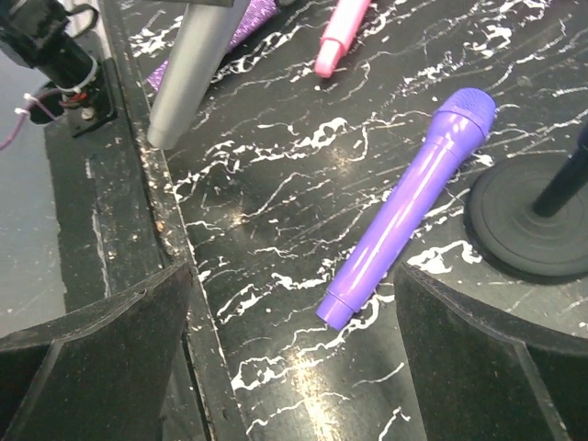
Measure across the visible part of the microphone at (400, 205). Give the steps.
Actual size ≈ 23.1 cm
Edges: (319, 316), (484, 92)
Size in the image = √((484 - 319)² + (316 - 92)²) = 278 px
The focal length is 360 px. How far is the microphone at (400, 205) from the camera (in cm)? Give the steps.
Distance from the camera = focal length × actual size / size in the image = 360 × 23.1 / 278 = 29.9 cm
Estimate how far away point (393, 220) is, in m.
0.290
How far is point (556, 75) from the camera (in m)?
0.334
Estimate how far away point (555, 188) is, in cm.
24.4
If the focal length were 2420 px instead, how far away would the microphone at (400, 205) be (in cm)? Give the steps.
Distance from the camera = focal length × actual size / size in the image = 2420 × 23.1 / 278 = 201.1 cm
